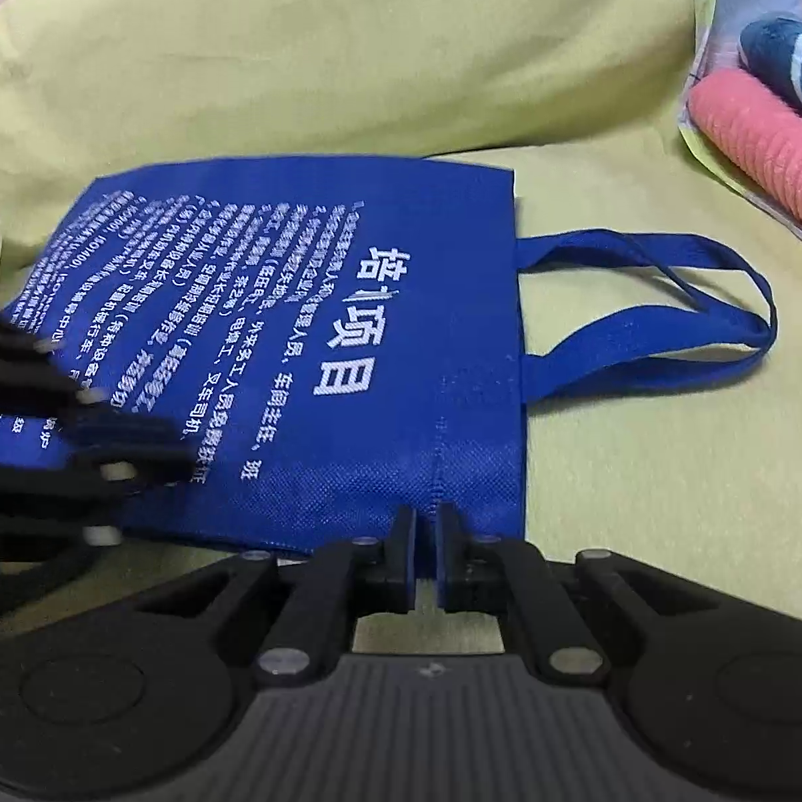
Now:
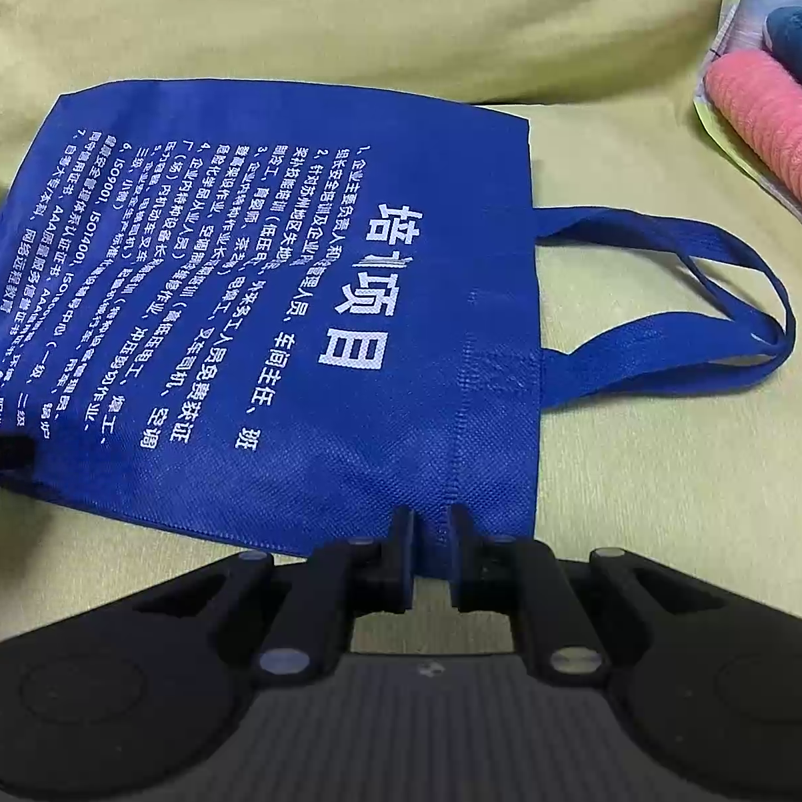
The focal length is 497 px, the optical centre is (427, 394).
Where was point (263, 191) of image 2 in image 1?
[264, 240]
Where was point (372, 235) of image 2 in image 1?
[362, 273]
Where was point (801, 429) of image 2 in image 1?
[797, 414]
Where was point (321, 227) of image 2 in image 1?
[316, 269]
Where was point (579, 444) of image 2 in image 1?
[566, 441]
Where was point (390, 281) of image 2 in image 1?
[377, 313]
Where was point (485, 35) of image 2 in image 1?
[469, 83]
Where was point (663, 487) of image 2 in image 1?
[654, 477]
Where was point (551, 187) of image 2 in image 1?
[536, 218]
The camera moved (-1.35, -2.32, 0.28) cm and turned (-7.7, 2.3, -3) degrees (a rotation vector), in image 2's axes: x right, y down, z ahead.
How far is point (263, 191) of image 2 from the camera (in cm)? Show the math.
In image 1: (264, 240)
Lens distortion: too large to triangulate
Depth by eye: about 26.3 cm
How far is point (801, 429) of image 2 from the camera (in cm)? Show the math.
In image 1: (797, 414)
Lens distortion: too large to triangulate
Depth by eye: about 18.4 cm
